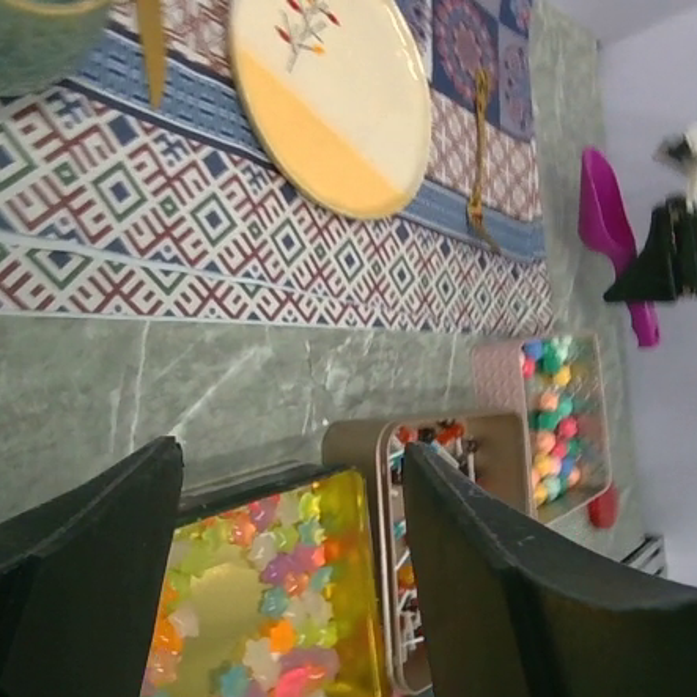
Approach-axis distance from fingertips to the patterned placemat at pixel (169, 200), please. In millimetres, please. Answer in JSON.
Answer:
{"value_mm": 229}
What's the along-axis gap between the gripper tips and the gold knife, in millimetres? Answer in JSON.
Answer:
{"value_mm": 303}
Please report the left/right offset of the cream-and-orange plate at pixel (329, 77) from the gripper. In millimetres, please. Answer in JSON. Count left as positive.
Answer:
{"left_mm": -11}
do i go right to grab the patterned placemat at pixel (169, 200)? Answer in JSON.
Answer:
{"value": false}
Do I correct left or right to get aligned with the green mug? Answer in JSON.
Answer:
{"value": "left"}
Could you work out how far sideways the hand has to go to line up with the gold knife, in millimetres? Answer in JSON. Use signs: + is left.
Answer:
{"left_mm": 92}
